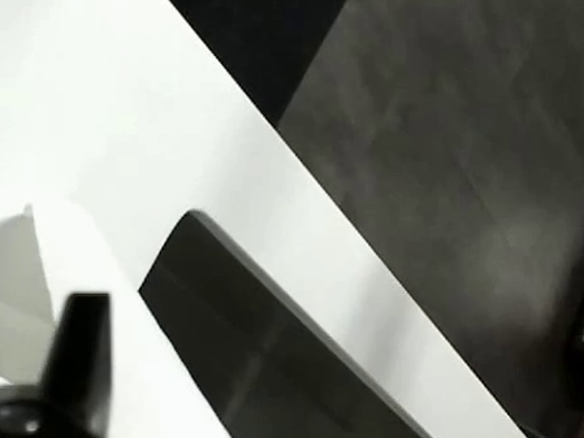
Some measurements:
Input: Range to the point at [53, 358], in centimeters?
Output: around 13.1cm
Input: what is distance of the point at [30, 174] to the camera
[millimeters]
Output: around 504mm
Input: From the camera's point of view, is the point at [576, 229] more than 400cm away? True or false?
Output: false
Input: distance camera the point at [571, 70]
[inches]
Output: around 116.8in
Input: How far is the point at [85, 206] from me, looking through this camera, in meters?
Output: around 0.538m
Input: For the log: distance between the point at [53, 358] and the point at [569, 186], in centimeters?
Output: around 310.4cm
